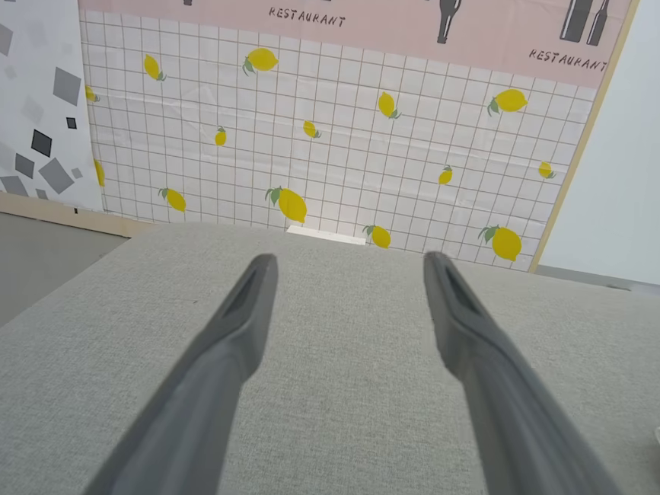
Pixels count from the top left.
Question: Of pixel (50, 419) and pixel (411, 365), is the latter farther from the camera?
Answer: yes

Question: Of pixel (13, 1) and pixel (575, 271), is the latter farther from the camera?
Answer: yes

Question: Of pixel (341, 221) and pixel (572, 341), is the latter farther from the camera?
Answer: no

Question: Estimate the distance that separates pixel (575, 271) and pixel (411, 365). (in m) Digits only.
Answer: 1.120

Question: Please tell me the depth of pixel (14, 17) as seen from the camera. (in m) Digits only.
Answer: 0.906

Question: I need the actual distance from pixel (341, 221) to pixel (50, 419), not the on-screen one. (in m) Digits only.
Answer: 0.840

